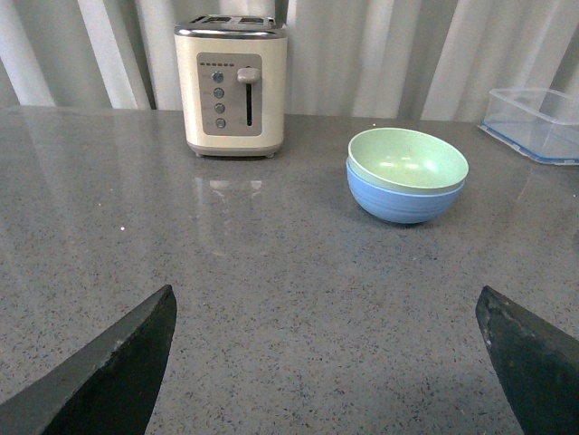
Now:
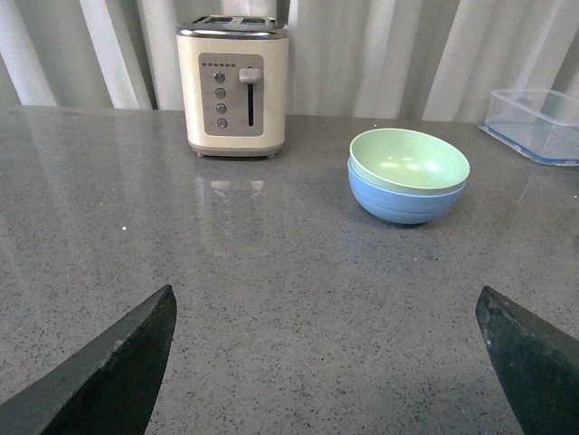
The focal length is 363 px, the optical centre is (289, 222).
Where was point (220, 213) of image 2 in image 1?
[218, 213]
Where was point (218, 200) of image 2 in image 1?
[217, 200]
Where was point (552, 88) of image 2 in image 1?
[550, 87]
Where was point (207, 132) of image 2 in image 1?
[206, 132]
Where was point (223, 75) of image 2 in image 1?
[221, 75]
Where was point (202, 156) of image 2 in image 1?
[200, 156]
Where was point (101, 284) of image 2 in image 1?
[100, 284]
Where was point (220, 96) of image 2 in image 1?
[218, 96]
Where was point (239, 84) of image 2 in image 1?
[237, 84]
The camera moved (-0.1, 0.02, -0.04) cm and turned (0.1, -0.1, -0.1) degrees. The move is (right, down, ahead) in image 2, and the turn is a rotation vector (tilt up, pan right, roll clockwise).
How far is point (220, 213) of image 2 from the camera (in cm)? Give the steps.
Match in image 1: (218, 213)
Lens distortion: small
Without the rotation = (218, 213) rotated by (-0.1, 0.1, 0.1) degrees = (219, 214)
Disparity in x = 219 − 220 = -1 px, too small to triangulate
Estimated depth ≈ 43.1 cm
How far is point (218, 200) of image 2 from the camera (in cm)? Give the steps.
Match in image 1: (217, 200)
Lens distortion: small
Without the rotation = (217, 200) rotated by (-0.1, 0.1, 0.1) degrees = (218, 201)
Disparity in y = 201 − 200 = 1 px, too small to triangulate
Estimated depth ≈ 45.8 cm
